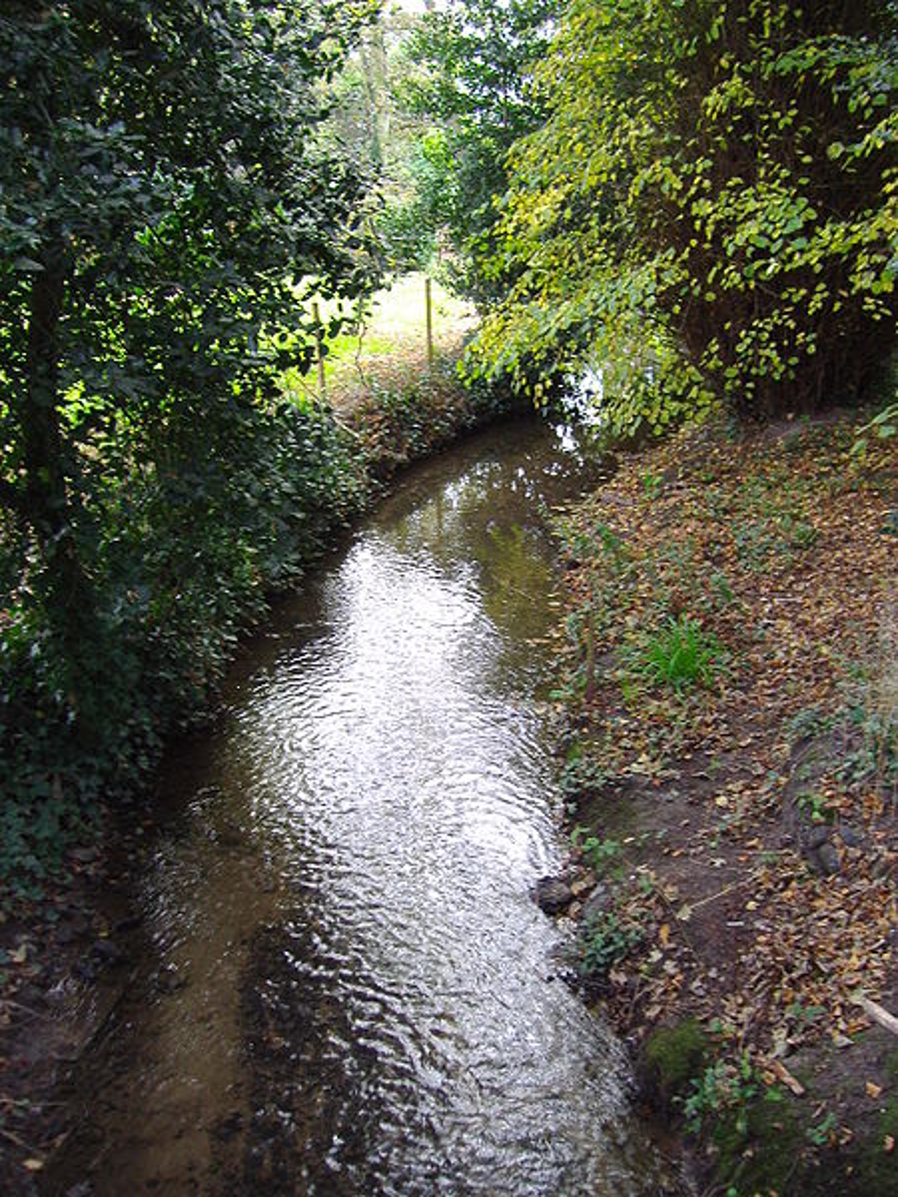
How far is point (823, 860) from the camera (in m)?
4.590
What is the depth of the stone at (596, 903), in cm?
535.5
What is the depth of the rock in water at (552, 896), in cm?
564.5
